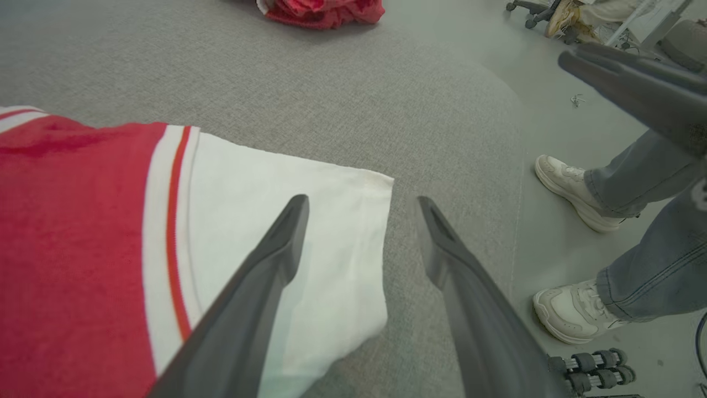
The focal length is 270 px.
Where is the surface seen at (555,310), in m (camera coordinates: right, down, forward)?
(0.385, 0.226, 0.495)

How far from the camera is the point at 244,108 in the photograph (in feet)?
0.59

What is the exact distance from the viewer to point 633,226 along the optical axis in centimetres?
79.3

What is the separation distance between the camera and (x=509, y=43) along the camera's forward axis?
169.9 centimetres

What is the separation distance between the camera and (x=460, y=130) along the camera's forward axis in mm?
245

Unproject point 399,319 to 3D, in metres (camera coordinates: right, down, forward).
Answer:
(0.023, 0.064, 0.132)

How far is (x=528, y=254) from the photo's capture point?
2.129ft

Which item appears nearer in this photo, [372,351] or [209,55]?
[372,351]

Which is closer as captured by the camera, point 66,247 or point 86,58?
point 66,247

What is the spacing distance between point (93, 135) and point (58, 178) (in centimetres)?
3.0

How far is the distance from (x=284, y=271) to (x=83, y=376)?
6.5 centimetres

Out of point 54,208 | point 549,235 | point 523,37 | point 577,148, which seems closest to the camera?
point 54,208

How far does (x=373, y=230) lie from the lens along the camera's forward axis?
0.488 feet

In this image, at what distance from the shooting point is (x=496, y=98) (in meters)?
0.31

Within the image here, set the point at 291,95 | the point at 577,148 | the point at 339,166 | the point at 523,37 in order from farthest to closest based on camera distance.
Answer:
the point at 523,37 > the point at 577,148 > the point at 291,95 > the point at 339,166

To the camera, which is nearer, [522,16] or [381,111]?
[381,111]

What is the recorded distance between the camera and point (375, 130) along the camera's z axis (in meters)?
0.20

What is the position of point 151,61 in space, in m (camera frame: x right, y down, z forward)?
(-0.144, -0.093, 0.188)

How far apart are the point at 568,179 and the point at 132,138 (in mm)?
956

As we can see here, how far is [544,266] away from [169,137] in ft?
2.55

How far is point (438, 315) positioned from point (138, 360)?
12.9 centimetres

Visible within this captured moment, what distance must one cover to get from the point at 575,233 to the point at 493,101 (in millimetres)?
655

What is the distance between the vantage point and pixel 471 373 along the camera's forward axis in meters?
0.06
